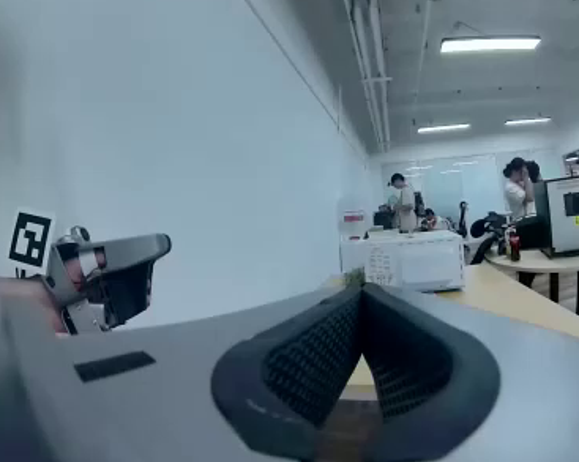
<question>What's the camera's distance to point 447,270?</question>
<answer>91 cm.</answer>
<question>Please estimate how far point 529,108 lies from point 447,270.</question>
<answer>629 cm.</answer>
<question>Less than 200 cm from the camera: is that where point 543,108 is? Yes or no?</question>
<answer>No.</answer>
<question>Ranking point 321,14 and point 529,108 by distance from the camera, which comes out farther?</question>
<answer>Point 529,108.</answer>
<question>how far is it point 543,108 to point 321,14</question>
<answer>598 cm.</answer>
<question>Tell me how far into the scene point 554,98 sits, measured from the camera.</question>
<answer>279 cm.</answer>
<question>Note to self: check how much farther point 447,48 is from the camera than point 179,73.</question>
<answer>100 cm.</answer>
